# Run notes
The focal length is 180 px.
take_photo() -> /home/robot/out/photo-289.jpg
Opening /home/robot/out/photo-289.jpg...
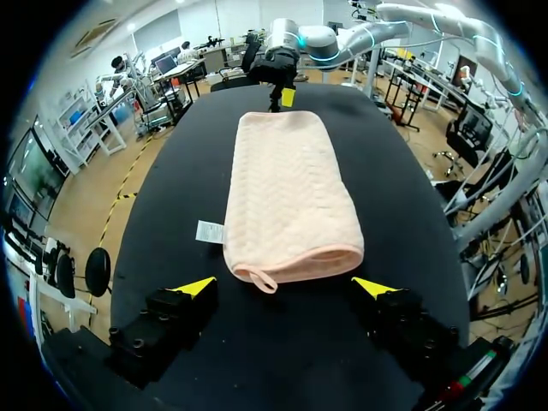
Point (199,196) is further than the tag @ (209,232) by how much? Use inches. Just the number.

2.4

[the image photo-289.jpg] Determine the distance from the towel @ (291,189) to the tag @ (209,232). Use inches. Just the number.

5.2

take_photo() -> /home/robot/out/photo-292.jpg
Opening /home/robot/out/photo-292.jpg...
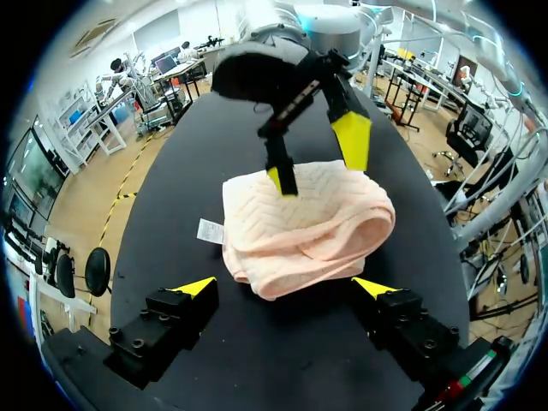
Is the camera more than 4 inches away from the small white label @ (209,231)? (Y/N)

Y

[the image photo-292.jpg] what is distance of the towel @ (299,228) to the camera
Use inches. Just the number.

7.6

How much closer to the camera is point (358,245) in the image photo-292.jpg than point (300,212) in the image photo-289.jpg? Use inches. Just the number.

1.9

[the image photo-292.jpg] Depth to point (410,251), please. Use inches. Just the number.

9.2

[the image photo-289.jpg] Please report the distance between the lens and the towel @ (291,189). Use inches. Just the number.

10.1

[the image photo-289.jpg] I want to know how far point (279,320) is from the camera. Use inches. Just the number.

7.8

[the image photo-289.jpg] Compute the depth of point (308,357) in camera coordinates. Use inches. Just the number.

6.7

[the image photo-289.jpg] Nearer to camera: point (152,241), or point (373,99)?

point (152,241)

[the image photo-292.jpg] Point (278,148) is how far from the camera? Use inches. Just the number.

7.4

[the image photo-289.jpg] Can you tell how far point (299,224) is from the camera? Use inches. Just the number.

8.7

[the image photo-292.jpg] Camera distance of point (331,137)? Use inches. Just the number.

14.8

